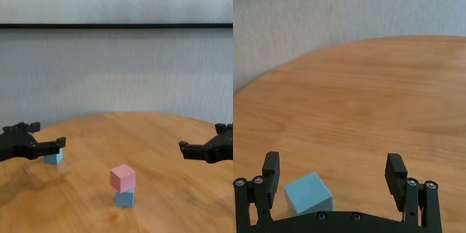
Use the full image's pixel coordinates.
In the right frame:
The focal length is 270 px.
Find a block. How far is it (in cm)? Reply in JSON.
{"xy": [307, 193], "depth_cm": 21.2}
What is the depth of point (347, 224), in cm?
10.7
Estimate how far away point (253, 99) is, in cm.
39.8
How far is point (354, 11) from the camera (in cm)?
57.5
